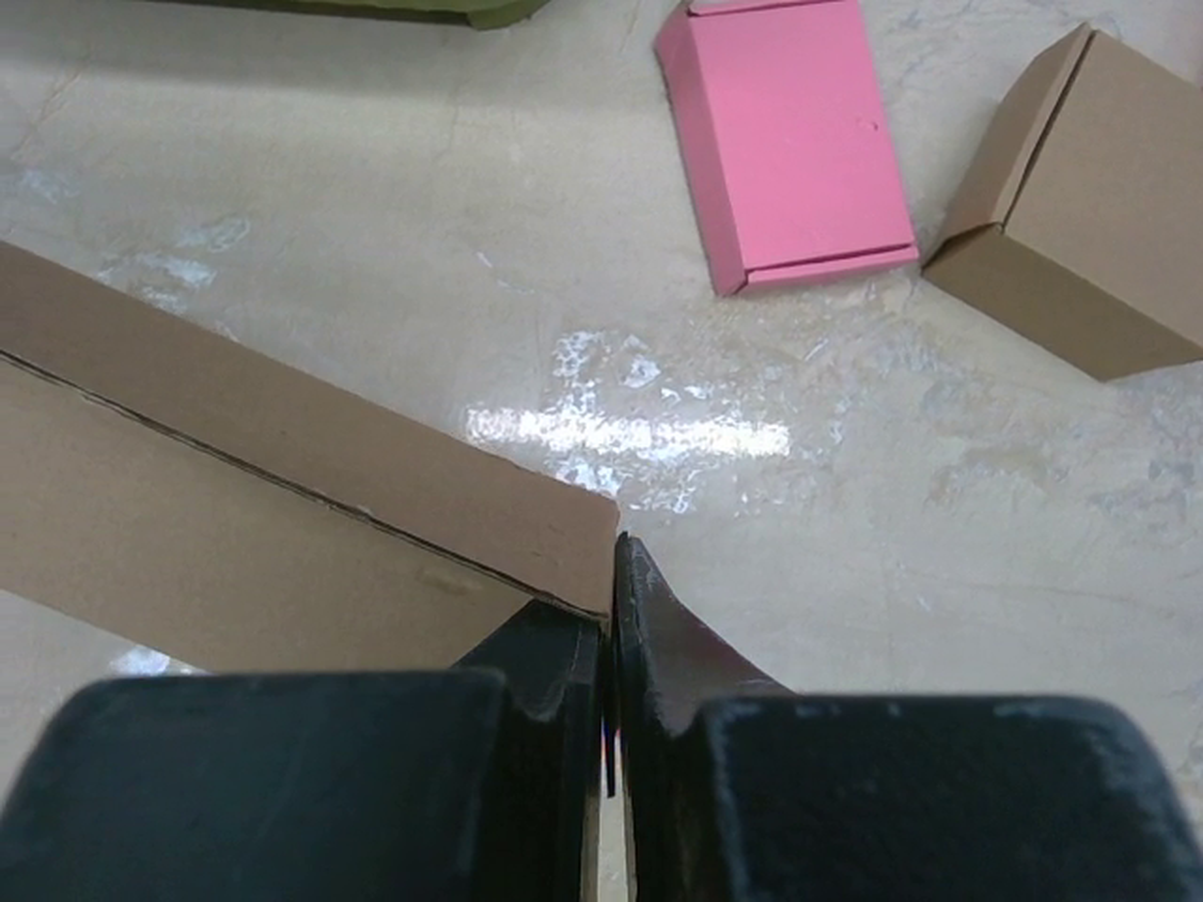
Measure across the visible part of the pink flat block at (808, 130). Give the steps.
Real span ≈ 9.2 cm
Opposite edges: (682, 161), (883, 112)
Span in pixels = √((883 − 682)² + (161 − 112)²) = 207 px
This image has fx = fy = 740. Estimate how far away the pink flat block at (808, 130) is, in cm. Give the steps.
Distance = focal length × real span / span in pixels = 740 × 9.2 / 207 = 32.9 cm
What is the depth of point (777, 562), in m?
0.339
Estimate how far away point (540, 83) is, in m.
0.343
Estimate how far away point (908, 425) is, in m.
0.349
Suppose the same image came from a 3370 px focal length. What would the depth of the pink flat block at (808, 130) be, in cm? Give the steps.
Distance = focal length × real span / span in pixels = 3370 × 9.2 / 207 = 149.8 cm
